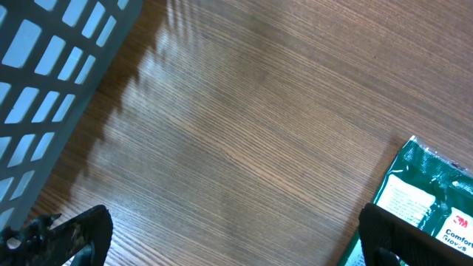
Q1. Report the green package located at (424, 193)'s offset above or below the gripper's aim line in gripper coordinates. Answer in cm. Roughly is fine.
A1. 10 down

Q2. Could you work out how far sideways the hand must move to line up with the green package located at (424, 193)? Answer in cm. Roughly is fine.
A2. 20 to the right

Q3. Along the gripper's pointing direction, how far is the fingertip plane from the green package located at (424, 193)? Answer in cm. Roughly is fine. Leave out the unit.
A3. 13

